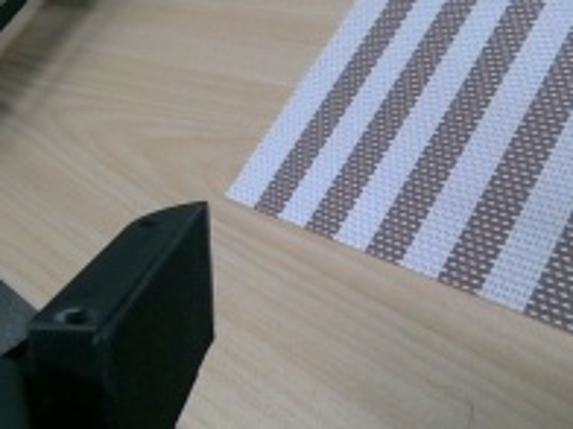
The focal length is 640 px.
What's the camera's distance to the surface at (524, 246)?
139 mm

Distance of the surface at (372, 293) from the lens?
156 mm

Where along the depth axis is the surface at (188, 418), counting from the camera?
168 mm

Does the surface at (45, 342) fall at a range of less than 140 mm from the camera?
yes

